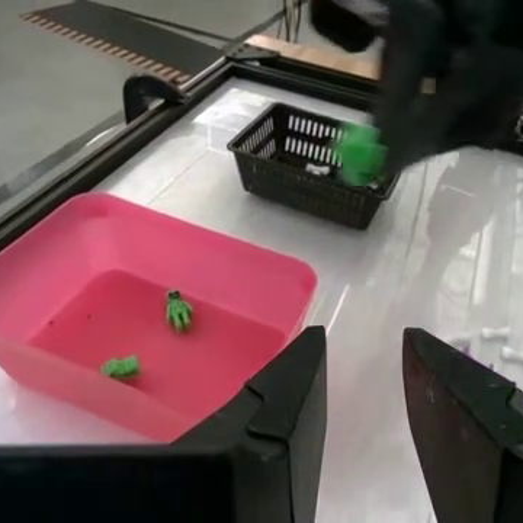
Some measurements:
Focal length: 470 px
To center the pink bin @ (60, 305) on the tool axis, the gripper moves 200 mm left and 86 mm down.
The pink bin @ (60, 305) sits 302 mm from the gripper's fingertips.
